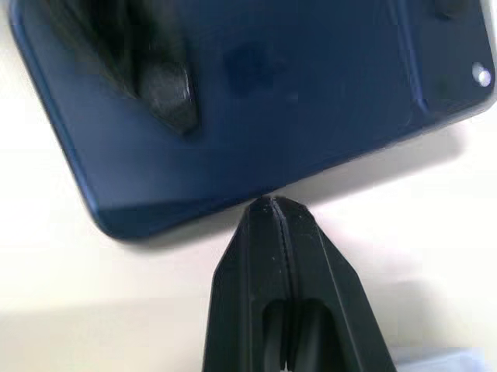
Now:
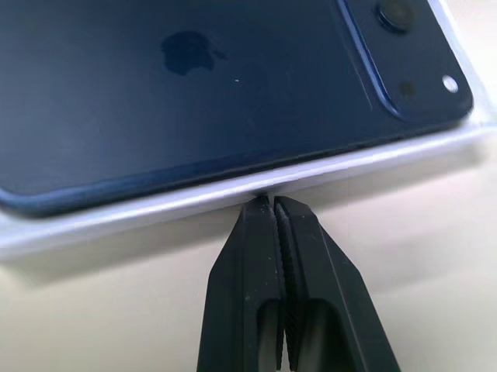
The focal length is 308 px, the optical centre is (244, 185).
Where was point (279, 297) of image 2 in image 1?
on the gripper
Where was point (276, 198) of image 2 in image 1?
on the gripper
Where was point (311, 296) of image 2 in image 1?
on the gripper
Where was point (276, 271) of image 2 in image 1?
on the gripper
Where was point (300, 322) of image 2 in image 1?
on the gripper
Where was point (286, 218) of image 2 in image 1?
on the gripper
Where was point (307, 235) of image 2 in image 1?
on the gripper
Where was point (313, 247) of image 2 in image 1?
on the gripper
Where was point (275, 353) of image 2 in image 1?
on the gripper
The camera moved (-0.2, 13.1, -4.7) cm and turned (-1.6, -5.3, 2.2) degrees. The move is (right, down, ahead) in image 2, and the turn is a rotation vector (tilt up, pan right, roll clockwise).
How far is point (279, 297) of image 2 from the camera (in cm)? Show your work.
Match in image 1: it moves with the camera, so can't triangulate
Depth by eye: about 5.8 cm
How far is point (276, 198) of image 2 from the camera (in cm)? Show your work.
Match in image 1: it moves with the camera, so can't triangulate
Depth by eye: about 8.0 cm
